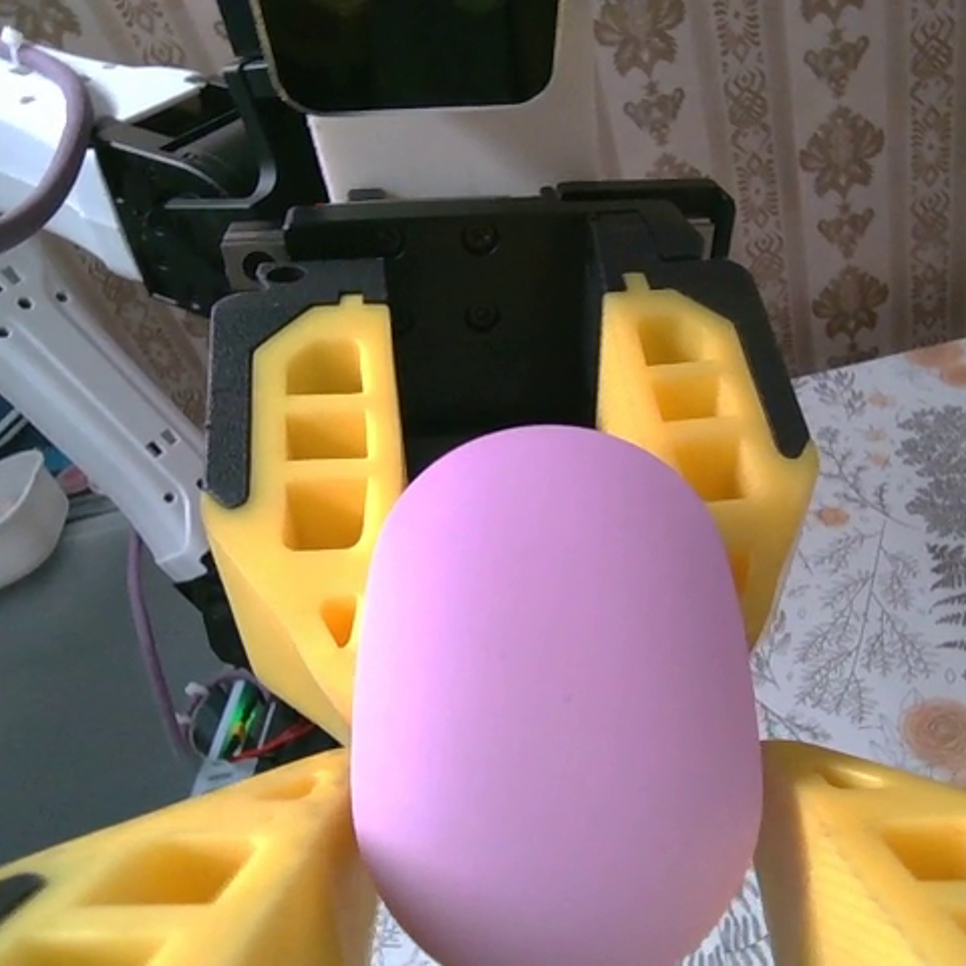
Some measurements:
I need the approach-axis distance from the fingertips to the orange rose at (944, 733). (Unit: cm) Say it as you would aloud. -> Twenty-four centimetres
How far to the left or right of where the gripper is pointing is the orange rose at (944, 733)? (Unit: cm) Say it as you would aloud. -> Right by twenty centimetres
